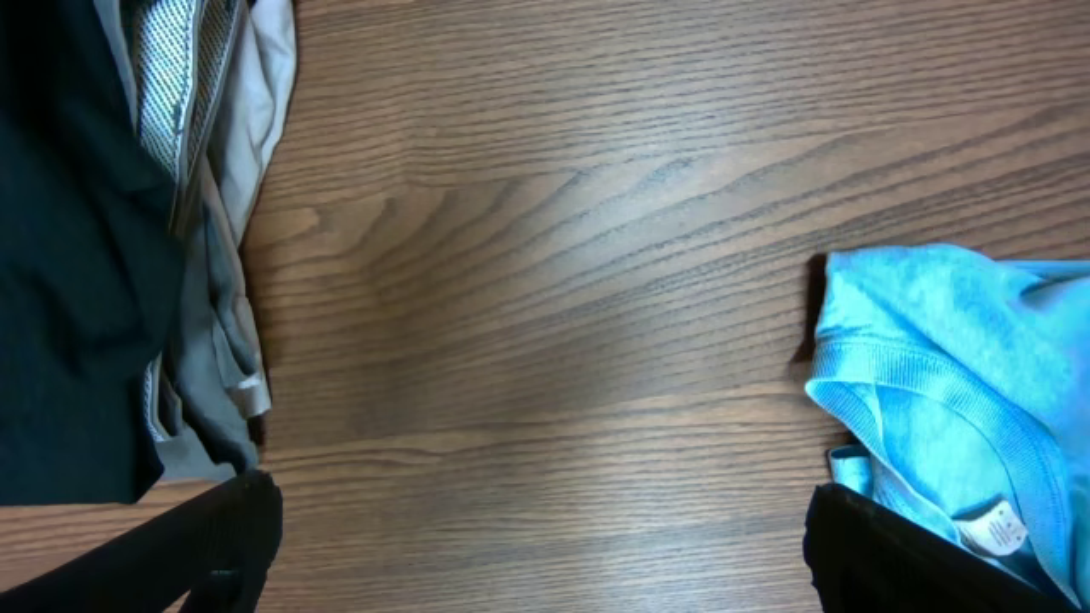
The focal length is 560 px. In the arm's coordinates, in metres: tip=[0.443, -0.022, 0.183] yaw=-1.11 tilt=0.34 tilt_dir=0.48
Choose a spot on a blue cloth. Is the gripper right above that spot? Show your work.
Blue cloth: at (951, 377)
Spot straight below the gripper: (548, 333)
Gap right in the image ≈ 0.185 m
Gap up in the image ≈ -0.012 m
Image right, in the arm's axes = (cos(yaw), sin(yaw)) = (cos(-1.11), sin(-1.11)) = (0.445, -0.896)
Image up, in the arm's axes = (-sin(yaw), cos(yaw)) = (0.896, 0.445)
Move = gap right · image right + gap up · image up = 0.185 · (0.445, -0.896) + (-0.012) · (0.896, 0.445) = (0.072, -0.171) m
Target = tip + move = (0.443, -0.022) + (0.072, -0.171) = (0.515, -0.193) m
Length of the move = √(0.072² + (-0.171)²) = 0.186 m
Lined up (within 0.02 m)? 0.186 ≥ 0.02, so no
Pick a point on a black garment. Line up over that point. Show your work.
Black garment: at (89, 249)
Spot straight below the gripper: (548, 333)
Gap right in the image ≈ -0.135 m
Gap up in the image ≈ 0.043 m
Image right, in the arm's axes = (cos(yaw), sin(yaw)) = (cos(-1.11), sin(-1.11)) = (0.445, -0.896)
Image up, in the arm's axes = (-sin(yaw), cos(yaw)) = (0.896, 0.445)
Move = gap right · image right + gap up · image up = -0.135 · (0.445, -0.896) + 0.043 · (0.896, 0.445) = (-0.022, 0.140) m
Target = tip + move = (0.443, -0.022) + (-0.022, 0.140) = (0.421, 0.118) m
Length of the move = √((-0.022)² + 0.140²) = 0.142 m
Lined up already (within 0.02 m)? 0.142 ≥ 0.02, so no
